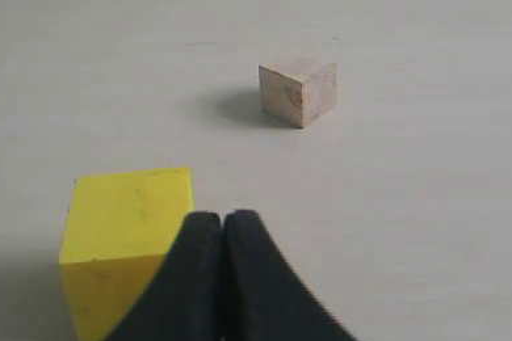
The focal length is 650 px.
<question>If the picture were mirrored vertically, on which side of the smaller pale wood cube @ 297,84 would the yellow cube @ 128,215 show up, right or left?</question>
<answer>left</answer>
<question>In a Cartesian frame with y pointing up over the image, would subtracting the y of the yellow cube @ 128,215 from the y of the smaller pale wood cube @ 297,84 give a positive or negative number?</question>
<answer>positive</answer>
